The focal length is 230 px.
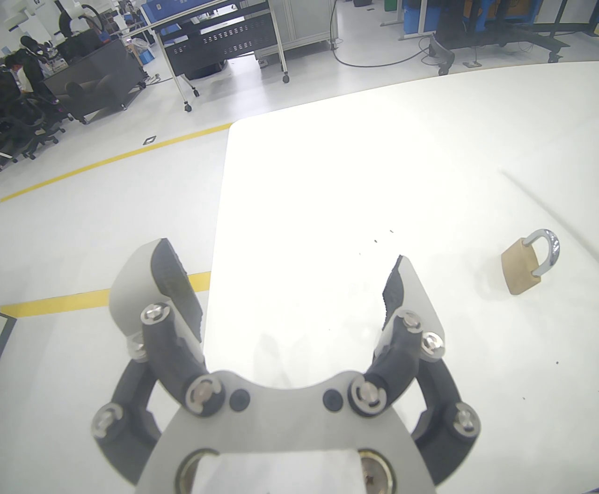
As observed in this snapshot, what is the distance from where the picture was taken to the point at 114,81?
3.133m

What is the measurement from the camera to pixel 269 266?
27.5 centimetres

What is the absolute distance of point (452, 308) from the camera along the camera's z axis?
208 mm

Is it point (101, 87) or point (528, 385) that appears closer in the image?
point (528, 385)

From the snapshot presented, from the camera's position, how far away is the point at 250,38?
7.234 feet

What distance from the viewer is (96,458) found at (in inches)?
32.82

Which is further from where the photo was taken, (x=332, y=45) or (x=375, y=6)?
(x=375, y=6)

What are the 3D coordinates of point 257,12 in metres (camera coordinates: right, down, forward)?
(-0.330, -2.282, 2.035)

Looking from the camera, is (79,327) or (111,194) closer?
(79,327)

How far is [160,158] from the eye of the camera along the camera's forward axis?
200.6 cm

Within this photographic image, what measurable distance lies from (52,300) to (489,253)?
7.023 ft

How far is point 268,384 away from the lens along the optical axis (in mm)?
207

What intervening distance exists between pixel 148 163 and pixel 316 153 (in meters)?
2.224

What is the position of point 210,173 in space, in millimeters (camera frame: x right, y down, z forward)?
(-605, -556, 1680)

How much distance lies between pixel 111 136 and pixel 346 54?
9.766 ft

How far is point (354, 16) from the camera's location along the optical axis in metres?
3.289

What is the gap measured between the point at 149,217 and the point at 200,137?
95.3cm
